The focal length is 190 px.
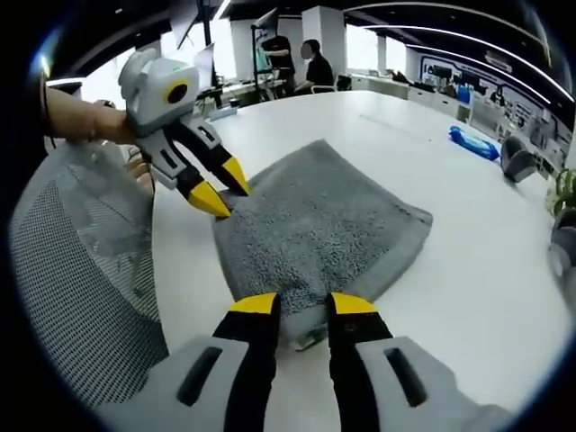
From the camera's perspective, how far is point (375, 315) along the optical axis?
80mm

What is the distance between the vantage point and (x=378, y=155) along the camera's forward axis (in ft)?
1.005

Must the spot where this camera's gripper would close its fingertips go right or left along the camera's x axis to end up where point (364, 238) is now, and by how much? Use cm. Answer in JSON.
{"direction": "right", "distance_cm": 4.3}

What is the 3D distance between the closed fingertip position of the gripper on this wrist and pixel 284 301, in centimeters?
2.3

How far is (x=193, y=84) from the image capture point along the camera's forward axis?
133 mm

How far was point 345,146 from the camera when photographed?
0.338 metres

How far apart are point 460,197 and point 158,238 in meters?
0.434

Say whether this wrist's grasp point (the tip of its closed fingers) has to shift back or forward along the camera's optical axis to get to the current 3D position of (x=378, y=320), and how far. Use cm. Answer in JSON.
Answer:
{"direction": "back", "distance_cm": 5.3}

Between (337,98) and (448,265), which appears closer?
(448,265)

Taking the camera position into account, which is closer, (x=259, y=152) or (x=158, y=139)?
(x=158, y=139)

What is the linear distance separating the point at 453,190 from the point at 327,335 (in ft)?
0.909

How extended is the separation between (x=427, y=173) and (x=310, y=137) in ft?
0.791

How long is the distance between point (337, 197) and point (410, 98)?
115.41 inches

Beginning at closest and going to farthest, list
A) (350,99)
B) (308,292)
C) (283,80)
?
(308,292)
(350,99)
(283,80)

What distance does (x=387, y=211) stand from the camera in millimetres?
168

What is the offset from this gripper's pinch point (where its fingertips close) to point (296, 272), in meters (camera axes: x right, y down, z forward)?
(-0.013, -0.009, 0.007)

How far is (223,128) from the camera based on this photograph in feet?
1.663

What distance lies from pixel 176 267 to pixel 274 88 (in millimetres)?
2478

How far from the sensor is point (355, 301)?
0.097m

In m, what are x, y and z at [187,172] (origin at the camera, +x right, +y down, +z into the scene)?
(-0.108, -0.037, 0.161)

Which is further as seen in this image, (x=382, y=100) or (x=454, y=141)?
(x=382, y=100)

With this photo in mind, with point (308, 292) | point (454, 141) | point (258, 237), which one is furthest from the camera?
point (454, 141)

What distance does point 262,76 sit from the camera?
1.968m

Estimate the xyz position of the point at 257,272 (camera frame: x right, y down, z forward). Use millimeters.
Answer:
(-32, 49, 141)

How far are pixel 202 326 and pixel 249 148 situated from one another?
0.325 meters

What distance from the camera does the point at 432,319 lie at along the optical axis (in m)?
0.108

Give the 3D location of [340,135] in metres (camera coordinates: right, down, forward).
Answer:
(0.090, -0.159, 0.380)
